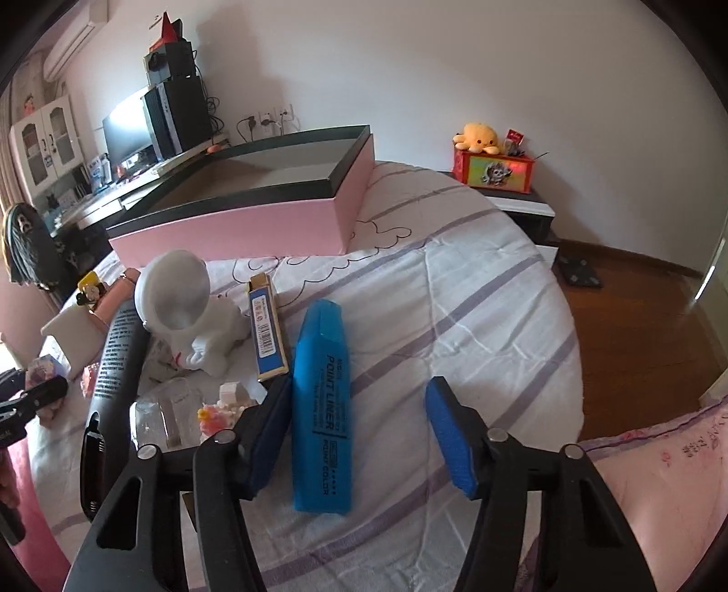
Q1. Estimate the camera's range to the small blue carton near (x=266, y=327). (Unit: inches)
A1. 5.4

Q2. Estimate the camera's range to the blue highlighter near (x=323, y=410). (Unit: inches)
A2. 4.1

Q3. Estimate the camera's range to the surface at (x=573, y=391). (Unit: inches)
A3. 4.3

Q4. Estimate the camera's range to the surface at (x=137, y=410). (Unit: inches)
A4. 4.4

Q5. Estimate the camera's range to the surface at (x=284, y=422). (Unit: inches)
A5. 3.8

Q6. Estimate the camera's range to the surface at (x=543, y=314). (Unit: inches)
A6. 5.6

